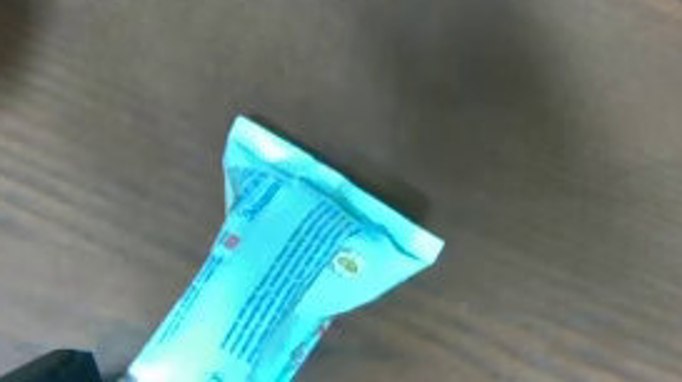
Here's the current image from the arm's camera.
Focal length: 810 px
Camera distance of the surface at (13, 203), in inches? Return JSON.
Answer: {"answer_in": 12.0}
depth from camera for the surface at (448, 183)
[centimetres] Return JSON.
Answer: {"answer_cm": 31.9}
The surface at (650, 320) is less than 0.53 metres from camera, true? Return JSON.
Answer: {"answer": true}
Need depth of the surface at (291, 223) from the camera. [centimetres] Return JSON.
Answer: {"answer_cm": 27.0}
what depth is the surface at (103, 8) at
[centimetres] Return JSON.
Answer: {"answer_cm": 32.7}
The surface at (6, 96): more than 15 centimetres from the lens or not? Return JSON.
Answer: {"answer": true}
